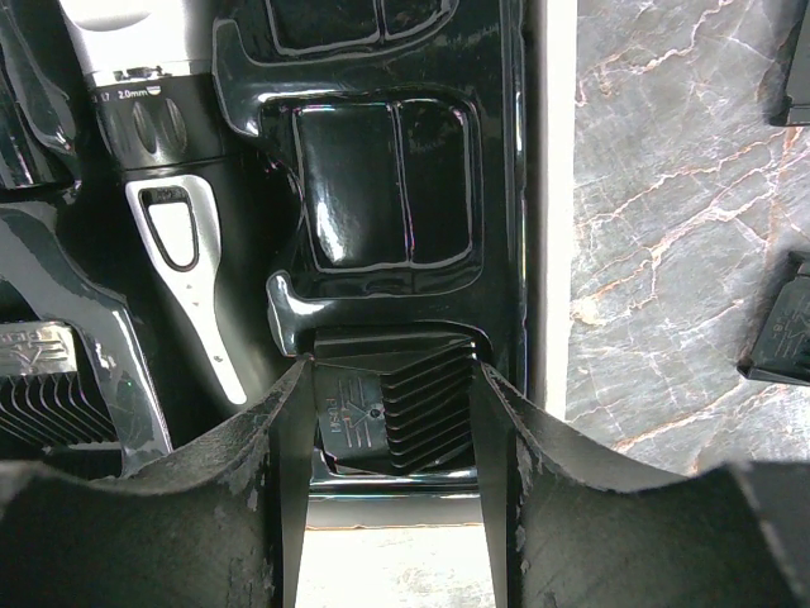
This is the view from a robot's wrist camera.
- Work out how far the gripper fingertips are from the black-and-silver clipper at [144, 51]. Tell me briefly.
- The gap is 106 millimeters.
